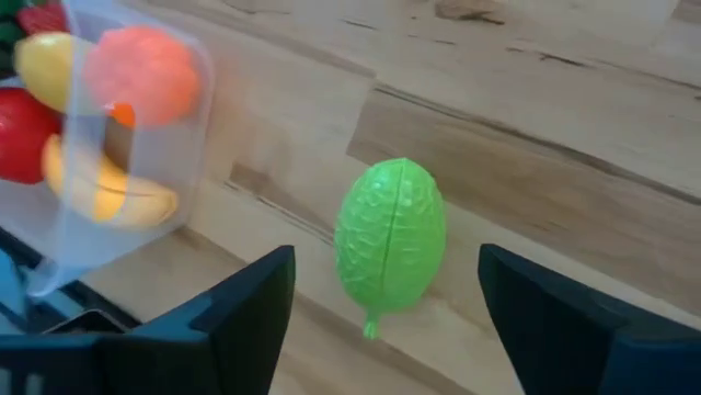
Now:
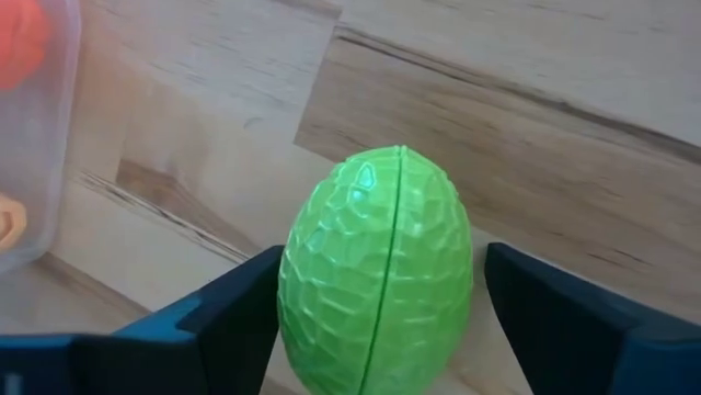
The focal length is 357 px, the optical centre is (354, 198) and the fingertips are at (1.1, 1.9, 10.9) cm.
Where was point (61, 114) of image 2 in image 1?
[199, 133]
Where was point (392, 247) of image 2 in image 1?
[394, 211]
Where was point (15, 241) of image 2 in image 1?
[169, 217]
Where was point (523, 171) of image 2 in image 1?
[490, 171]
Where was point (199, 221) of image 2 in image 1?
[283, 203]
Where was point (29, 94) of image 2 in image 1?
[183, 125]
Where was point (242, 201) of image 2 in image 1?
[311, 189]
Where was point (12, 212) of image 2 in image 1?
[171, 197]
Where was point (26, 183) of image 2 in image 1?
[179, 179]
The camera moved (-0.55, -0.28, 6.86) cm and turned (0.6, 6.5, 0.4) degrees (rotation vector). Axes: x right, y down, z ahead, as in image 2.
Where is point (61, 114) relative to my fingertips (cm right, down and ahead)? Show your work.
In image 1: (199, 133)
Lens distortion: small
Without the rotation = (199, 133) rotated by (-0.6, -6.5, -0.4) degrees = (148, 134)
Parallax in x = 148 - 61 = 87 px
Pixels from centre = 148 - 354 = -206 px
Depth = (focal length * move right - pixels from centre * move ahead) / parallax = (357 * (-0.55) - (-206) * 6.86) / 87 = (-196.35 - (-1413.16)) / 87 = 1216.81 / 87 = 14.0 cm
Right of the camera: about -11.7 cm
Down from the camera: about -3.3 cm
From the fingertips = (right, down, depth) - fingertips = (-11.7, -3.3, 14.0) - (1.1, 1.9, 10.9) = (-12.8, -5.2, 3.1) cm
Between the fingers? no
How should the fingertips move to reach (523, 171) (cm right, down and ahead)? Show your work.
In image 1: (490, 171)
Lens distortion: small
Without the rotation = (490, 171) rotated by (-0.6, -6.5, -0.4) degrees = (445, 175)
Parallax in x = 445 - 523 = -78 px
Pixels from centre = 445 - 354 = 91 px
Depth = (focal length * move right - pixels from centre * move ahead) / parallax = (357 * (-0.55) - 91 * 6.86) / (-78) = (-196.35 - 624.26) / (-78) = -820.61 / (-78) = 10.5 cm
Right of the camera = (x - centre x) * depth / focal length = (523 - 354) * 10.5 / 357 = 5.0 cm
Down from the camera = (y - centre y) * depth / focal length = (171 - 198) * 10.5 / 357 = -0.8 cm
From the fingertips = (right, down, depth) - fingertips = (5.0, -0.8, 10.5) - (1.1, 1.9, 10.9) = (3.9, -2.7, -0.4) cm
Between the fingers? no
